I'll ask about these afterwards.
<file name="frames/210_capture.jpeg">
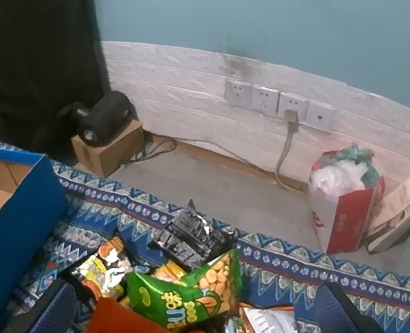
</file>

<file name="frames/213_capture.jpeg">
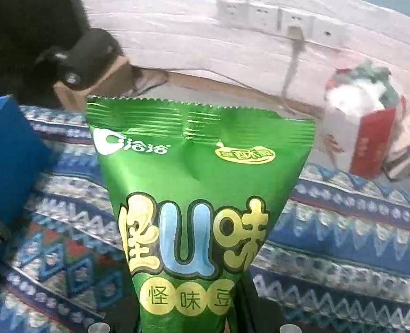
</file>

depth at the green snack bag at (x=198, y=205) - 7.8 cm
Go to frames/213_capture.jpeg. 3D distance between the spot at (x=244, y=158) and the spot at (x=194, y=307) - 4.6 cm
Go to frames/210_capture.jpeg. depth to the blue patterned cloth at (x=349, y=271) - 34.3 cm
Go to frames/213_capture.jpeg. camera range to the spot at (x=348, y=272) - 25.9 cm
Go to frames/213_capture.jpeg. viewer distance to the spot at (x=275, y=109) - 89.6 cm
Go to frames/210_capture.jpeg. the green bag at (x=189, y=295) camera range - 28.0 cm
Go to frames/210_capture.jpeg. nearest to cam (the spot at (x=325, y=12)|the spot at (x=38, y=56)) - the spot at (x=325, y=12)
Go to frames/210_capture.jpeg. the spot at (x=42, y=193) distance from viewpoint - 39.1 cm
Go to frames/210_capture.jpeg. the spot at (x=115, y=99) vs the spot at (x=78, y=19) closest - the spot at (x=78, y=19)
